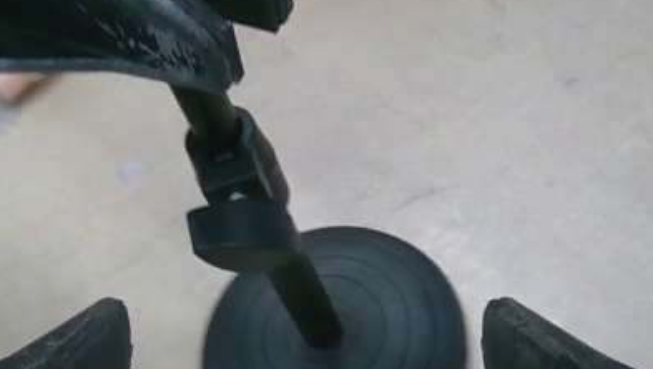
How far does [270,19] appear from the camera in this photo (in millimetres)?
147

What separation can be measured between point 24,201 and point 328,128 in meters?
0.173

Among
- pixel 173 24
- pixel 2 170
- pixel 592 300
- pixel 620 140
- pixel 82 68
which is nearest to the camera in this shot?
pixel 173 24

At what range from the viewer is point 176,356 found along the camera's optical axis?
319mm

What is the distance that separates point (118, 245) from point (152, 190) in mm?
35

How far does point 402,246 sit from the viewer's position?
12.19 inches

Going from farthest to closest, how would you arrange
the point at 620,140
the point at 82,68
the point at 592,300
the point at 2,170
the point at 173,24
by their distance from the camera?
the point at 2,170 → the point at 620,140 → the point at 592,300 → the point at 82,68 → the point at 173,24

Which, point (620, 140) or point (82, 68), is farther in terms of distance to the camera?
point (620, 140)

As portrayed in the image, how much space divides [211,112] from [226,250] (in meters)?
0.034

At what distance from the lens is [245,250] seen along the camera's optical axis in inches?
6.68

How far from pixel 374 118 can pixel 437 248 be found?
8.5cm

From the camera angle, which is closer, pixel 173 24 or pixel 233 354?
pixel 173 24

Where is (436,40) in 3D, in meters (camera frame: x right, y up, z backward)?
(0.059, 0.077, -0.397)

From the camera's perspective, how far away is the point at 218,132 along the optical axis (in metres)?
0.180

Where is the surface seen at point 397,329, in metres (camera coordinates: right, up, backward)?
(0.029, -0.058, -0.287)

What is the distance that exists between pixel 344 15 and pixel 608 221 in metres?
0.195

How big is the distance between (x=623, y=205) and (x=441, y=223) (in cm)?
7.9

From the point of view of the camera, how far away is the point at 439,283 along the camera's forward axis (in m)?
0.298

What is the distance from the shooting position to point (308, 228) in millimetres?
344

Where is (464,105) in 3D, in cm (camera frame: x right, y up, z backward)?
(6.9, 3.9, -36.6)

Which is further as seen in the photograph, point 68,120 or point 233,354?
point 68,120

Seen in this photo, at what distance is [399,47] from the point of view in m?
0.401

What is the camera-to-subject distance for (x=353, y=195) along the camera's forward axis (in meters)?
0.350
